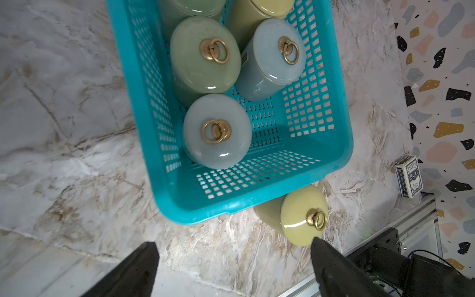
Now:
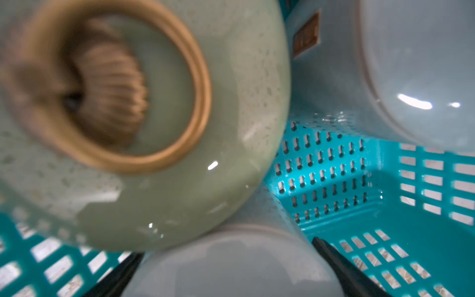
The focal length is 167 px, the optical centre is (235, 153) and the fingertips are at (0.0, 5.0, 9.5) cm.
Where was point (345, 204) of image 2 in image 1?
[270, 141]
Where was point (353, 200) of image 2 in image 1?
[273, 139]
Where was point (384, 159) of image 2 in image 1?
[282, 119]
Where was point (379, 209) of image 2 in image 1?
[284, 144]
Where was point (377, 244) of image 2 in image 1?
[288, 154]
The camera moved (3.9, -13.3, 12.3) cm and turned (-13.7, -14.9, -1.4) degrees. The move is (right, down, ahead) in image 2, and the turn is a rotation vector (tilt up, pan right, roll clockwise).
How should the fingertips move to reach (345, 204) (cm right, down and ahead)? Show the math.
Same point in image 1: (270, 141)
Lens distortion: small
Without the rotation = (270, 141) rotated by (13.7, 14.9, 1.4) degrees = (323, 97)
Shift in y = 97 - 204 = -107 px
Pixels from centre = 97 - 153 = -56 px
Depth = (focal length · move down - pixels from centre · move ahead) / shift = (167 · (-13.3) - (-56) · 12.3) / (-107) = (-2221.1 - (-688.8)) / (-107) = -1532.3 / (-107) = 14.3 cm
Right of the camera ≈ 9.5 cm
Down from the camera ≈ 4.1 cm
Offset = (right, down, depth) - fingertips = (9.5, 4.1, 14.3) - (0.0, 5.0, 9.5) = (9.5, -0.9, 4.8) cm
Between the fingers? no
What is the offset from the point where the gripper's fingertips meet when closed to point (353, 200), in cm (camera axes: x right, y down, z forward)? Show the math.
Same point in image 1: (273, 139)
Lens distortion: small
Without the rotation = (273, 139) rotated by (13.7, 14.9, 1.4) degrees = (327, 95)
Shift in y = 95 - 200 = -105 px
Pixels from centre = 95 - 153 = -58 px
Depth = (focal length · move down - pixels from centre · move ahead) / shift = (167 · (-13.3) - (-58) · 12.3) / (-105) = (-2221.1 - (-713.4)) / (-105) = -1507.7 / (-105) = 14.4 cm
Right of the camera ≈ 10.3 cm
Down from the camera ≈ 3.8 cm
Offset = (right, down, depth) - fingertips = (10.3, 3.8, 14.4) - (0.0, 5.0, 9.5) = (10.3, -1.2, 4.9) cm
Between the fingers? no
